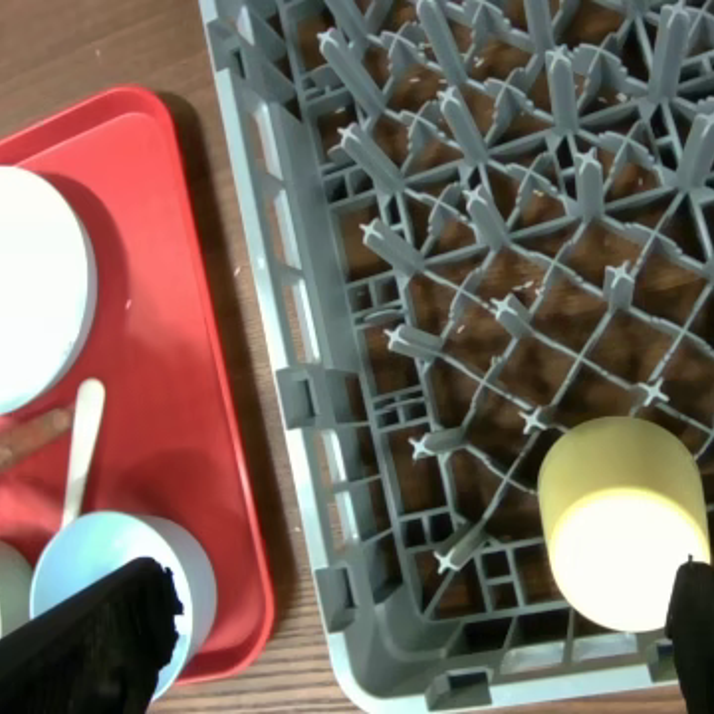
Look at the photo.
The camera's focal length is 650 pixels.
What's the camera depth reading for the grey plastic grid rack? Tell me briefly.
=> 34.9 cm.
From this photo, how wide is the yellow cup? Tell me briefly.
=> Around 5.8 cm across.
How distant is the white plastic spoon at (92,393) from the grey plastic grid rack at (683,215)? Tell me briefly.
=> About 40.1 cm apart.
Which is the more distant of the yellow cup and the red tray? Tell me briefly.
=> the red tray
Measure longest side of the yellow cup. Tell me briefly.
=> That's around 8.7 cm.
